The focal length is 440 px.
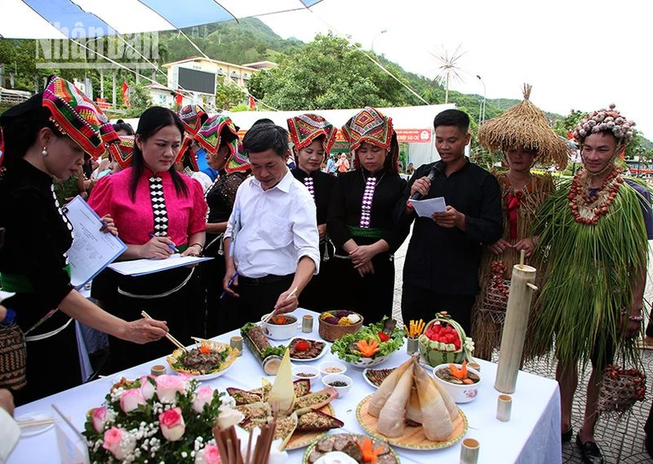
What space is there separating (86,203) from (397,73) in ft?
95.8

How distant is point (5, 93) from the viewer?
16.4 meters

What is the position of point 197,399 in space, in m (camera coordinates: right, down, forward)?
(-0.31, 0.40, 1.06)

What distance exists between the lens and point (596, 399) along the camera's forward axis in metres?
2.55

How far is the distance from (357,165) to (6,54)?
703 inches

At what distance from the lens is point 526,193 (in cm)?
277

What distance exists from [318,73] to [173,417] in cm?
2775

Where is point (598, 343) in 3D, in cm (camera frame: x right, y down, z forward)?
(154, 63, 250)

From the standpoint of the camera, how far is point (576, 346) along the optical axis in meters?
2.49

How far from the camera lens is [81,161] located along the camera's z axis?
1733mm

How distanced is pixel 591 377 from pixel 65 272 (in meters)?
2.82

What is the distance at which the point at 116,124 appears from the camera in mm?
6148

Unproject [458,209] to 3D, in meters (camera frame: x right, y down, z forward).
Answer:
(0.81, -0.14, 2.73)

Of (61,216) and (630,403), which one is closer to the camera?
(61,216)

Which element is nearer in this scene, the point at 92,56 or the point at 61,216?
the point at 61,216

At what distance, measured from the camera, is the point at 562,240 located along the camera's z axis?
256cm

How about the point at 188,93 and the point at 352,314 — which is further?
the point at 188,93

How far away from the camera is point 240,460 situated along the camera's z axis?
93cm

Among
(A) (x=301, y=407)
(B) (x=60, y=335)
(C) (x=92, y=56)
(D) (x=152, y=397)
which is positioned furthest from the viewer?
(C) (x=92, y=56)

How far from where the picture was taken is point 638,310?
2.44 meters

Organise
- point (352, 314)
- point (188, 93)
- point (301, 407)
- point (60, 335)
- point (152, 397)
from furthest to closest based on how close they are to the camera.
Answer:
point (188, 93) → point (352, 314) → point (60, 335) → point (301, 407) → point (152, 397)

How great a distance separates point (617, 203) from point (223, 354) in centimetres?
220

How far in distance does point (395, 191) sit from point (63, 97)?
211 cm
